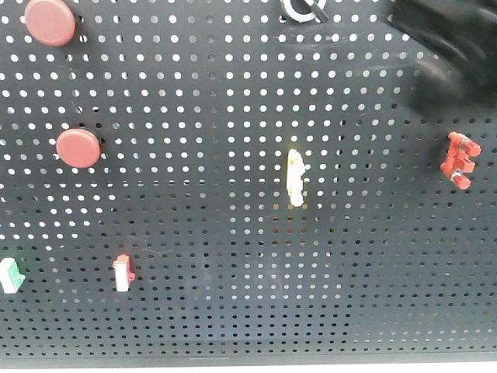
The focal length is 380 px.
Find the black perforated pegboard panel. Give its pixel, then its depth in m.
(182, 182), 0.400 m
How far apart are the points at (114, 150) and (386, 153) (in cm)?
27.6
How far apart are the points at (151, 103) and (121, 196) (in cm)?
10.7
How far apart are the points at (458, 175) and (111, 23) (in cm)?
34.7
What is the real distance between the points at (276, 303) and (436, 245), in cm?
20.1
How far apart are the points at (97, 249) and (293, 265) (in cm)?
22.6
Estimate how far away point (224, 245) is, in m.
0.437
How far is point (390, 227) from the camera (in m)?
0.432
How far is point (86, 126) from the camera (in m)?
0.370
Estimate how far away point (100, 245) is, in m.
0.433
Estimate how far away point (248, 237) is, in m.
0.433
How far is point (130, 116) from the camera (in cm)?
36.6
